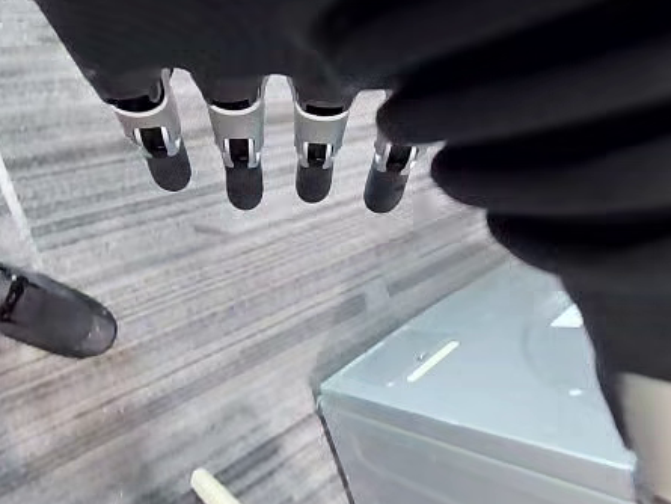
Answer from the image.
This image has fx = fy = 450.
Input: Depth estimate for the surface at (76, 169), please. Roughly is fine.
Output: approximately 20 in
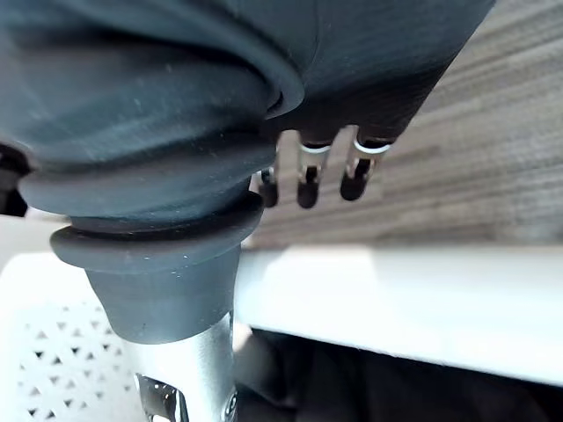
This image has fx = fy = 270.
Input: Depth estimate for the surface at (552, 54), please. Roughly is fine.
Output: approximately 18 in
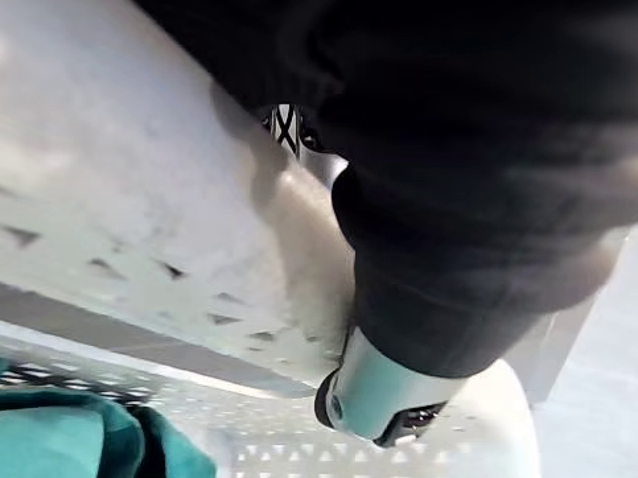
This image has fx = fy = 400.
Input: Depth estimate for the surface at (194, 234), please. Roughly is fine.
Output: approximately 3 in
